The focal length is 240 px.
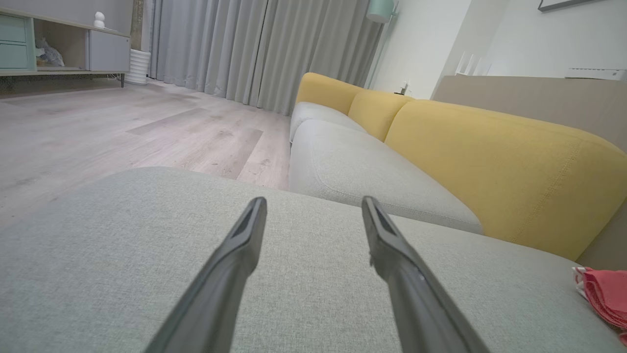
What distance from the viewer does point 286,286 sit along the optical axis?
0.748 ft

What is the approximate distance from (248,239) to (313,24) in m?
3.771

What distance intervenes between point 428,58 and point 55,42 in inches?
115.67

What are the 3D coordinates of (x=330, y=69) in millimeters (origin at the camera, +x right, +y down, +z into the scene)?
(259, -1676, 3400)

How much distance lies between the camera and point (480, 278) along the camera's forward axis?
0.326m

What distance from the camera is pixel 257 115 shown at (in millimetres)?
2968

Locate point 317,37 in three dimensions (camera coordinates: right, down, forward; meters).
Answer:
(0.067, -2.037, 3.220)

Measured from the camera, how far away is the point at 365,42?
130.29 inches

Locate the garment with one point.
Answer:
[607, 296]

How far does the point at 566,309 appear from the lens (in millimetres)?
313

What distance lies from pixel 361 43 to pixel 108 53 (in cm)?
291.4

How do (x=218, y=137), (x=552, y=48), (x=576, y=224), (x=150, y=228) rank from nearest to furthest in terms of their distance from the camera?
1. (x=150, y=228)
2. (x=576, y=224)
3. (x=552, y=48)
4. (x=218, y=137)

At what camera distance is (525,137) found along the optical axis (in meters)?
0.714

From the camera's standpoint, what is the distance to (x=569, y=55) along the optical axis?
1108mm

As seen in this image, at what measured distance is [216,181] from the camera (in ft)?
1.331

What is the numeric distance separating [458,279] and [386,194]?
354mm

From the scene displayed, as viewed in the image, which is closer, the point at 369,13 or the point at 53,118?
the point at 53,118

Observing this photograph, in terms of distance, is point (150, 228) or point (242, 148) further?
point (242, 148)
